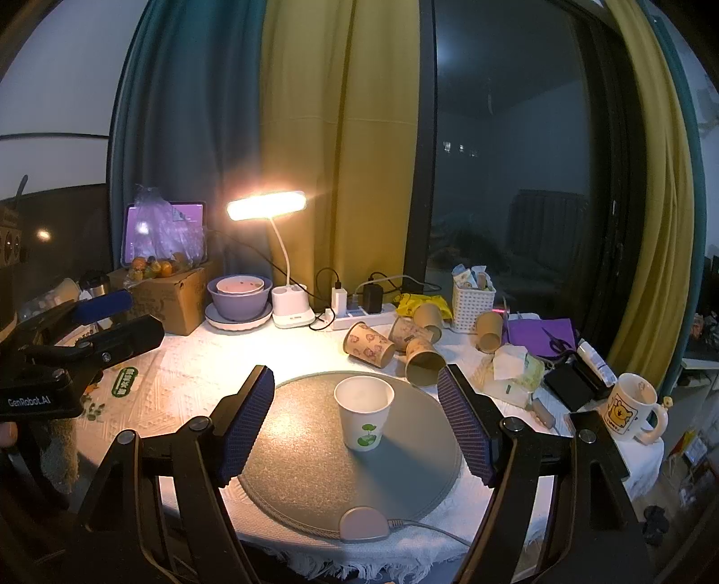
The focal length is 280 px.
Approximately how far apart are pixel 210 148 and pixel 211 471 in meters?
0.773

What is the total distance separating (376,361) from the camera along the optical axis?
1.637 feet

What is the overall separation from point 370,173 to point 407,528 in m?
0.652

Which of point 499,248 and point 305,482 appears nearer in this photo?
point 305,482

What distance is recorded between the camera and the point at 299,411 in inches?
15.28

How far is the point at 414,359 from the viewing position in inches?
20.64

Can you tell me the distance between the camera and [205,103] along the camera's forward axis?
52.4 cm

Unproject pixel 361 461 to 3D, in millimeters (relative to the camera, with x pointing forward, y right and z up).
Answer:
(304, 7, -213)

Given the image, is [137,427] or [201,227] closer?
[137,427]

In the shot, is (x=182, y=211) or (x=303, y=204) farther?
(x=182, y=211)

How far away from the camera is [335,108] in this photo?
55.3cm

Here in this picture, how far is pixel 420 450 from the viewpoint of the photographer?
31.9cm

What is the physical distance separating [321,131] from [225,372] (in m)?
0.551

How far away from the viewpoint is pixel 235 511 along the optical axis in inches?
8.36

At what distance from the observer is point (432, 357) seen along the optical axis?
480 millimetres

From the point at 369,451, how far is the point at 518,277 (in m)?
0.804

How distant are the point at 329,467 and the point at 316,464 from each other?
0.055 ft

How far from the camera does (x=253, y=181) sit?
584 mm

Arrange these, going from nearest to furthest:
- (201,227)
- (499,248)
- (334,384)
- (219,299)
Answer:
(334,384), (219,299), (201,227), (499,248)

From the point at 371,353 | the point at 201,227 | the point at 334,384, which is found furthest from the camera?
the point at 201,227

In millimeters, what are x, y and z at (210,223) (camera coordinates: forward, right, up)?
(672, -403, 192)

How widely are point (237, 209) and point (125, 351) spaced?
1.448 feet

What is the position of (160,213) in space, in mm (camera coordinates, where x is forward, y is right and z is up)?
(546, -492, 201)
